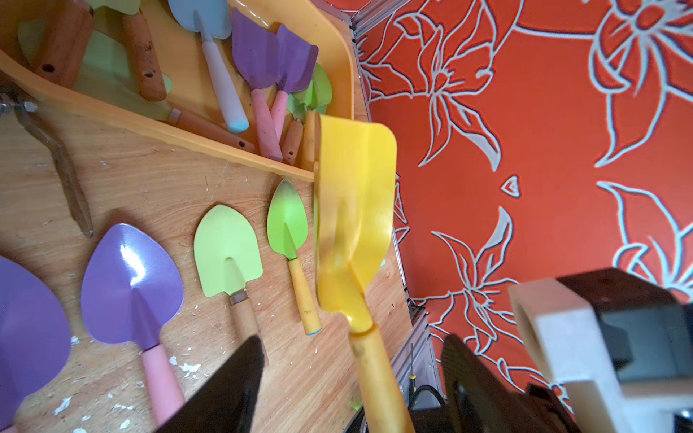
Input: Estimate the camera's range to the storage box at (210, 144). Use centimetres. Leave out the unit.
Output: 23.2
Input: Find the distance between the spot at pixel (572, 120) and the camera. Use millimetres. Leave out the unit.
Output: 424
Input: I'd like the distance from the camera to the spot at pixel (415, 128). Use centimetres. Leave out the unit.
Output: 60.0
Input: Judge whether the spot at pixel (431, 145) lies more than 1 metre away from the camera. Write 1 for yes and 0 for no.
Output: 0
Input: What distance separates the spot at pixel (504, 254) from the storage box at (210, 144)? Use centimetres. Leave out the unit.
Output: 58.6
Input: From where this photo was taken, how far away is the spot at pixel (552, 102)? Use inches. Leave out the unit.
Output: 17.1
